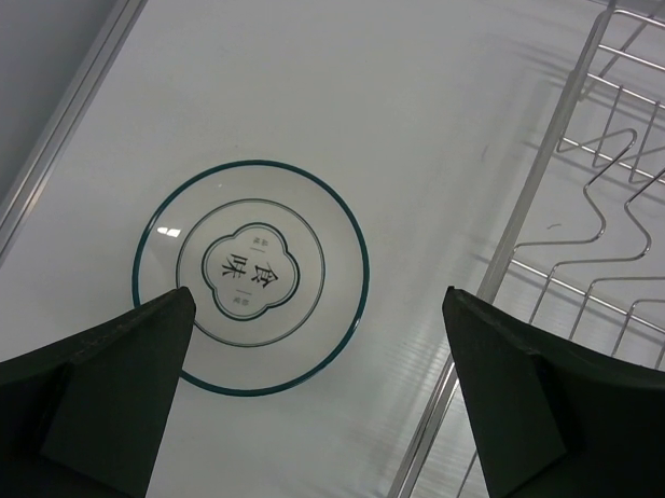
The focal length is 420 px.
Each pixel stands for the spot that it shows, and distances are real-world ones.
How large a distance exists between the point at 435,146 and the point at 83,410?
33.2 cm

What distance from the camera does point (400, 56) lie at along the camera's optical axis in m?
0.382

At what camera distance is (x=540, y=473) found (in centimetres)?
8.3

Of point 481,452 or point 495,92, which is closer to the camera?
point 481,452

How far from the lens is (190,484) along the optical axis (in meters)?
0.307

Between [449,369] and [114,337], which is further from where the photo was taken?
[449,369]

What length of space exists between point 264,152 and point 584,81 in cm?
29.2

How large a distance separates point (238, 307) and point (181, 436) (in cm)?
10.3

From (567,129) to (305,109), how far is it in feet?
0.752

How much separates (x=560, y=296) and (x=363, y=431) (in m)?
0.186

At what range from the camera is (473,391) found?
12.1 centimetres

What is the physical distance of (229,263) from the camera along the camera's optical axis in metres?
0.340

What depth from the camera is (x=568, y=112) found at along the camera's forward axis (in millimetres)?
365

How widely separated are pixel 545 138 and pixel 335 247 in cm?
20.6

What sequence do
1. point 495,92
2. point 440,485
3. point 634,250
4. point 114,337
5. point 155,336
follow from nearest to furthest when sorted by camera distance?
point 114,337, point 155,336, point 440,485, point 634,250, point 495,92

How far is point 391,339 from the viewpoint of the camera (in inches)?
12.89

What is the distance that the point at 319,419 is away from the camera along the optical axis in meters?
0.316

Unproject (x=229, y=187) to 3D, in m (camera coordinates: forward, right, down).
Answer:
(0.353, -0.086, -0.052)

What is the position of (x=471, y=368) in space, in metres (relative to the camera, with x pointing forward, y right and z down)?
(0.122, 0.040, 0.035)

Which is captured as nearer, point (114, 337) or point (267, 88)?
point (114, 337)

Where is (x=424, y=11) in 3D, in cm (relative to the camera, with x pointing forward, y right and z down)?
(39.2, 8.6, -22.3)

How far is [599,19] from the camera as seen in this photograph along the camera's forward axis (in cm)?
38.5

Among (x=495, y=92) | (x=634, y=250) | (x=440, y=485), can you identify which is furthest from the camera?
(x=495, y=92)
